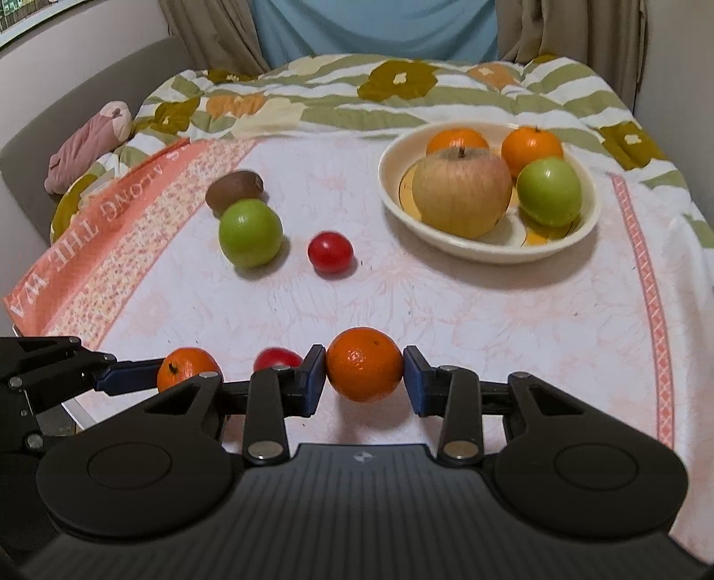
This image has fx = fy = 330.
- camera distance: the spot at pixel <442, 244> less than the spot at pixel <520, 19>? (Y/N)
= Y
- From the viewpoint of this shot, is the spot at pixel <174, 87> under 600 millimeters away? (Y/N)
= N
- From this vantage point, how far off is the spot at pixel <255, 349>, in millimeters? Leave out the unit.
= 219
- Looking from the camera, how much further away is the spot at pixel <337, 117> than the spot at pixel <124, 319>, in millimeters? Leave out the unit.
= 561
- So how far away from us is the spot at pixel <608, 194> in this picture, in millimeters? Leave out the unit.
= 264
